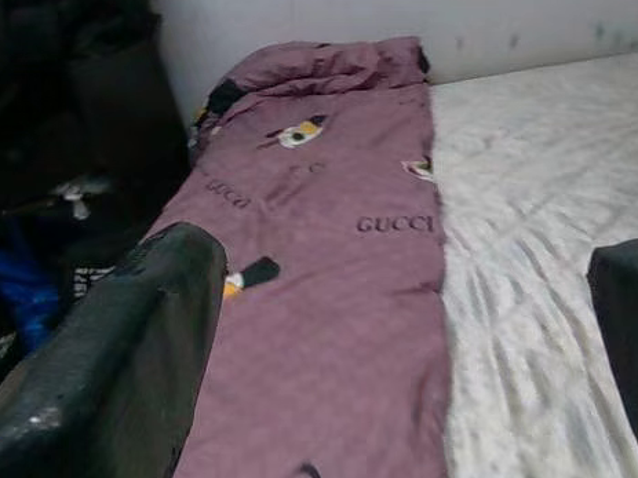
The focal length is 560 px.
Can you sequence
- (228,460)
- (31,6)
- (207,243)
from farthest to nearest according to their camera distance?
(31,6)
(228,460)
(207,243)

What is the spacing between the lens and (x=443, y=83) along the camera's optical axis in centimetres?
126.2

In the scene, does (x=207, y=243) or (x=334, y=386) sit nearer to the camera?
(x=207, y=243)

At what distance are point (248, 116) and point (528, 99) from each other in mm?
568

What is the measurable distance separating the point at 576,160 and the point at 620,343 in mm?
780

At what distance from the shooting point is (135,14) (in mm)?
1010

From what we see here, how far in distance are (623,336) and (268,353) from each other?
1.583 feet

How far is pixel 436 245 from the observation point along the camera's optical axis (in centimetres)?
65.4

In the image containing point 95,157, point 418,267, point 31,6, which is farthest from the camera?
point 95,157

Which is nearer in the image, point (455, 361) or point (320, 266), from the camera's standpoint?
point (455, 361)

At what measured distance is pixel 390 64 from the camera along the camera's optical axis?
3.770 feet

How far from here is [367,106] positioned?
42.91 inches

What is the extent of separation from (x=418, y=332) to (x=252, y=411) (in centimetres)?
16.4

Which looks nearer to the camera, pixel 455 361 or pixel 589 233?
pixel 455 361

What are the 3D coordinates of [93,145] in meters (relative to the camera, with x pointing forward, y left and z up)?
(1.039, 0.401, 0.168)

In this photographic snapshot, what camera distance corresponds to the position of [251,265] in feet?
2.308

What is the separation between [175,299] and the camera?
7.6 cm

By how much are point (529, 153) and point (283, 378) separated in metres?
0.546

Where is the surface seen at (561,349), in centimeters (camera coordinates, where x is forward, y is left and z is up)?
(48.5, -21.6, -9.8)

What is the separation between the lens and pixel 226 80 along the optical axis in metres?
1.254

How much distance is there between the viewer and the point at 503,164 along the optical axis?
32.50 inches

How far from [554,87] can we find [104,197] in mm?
902

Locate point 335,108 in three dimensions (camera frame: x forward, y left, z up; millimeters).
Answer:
(1117, -35, 260)
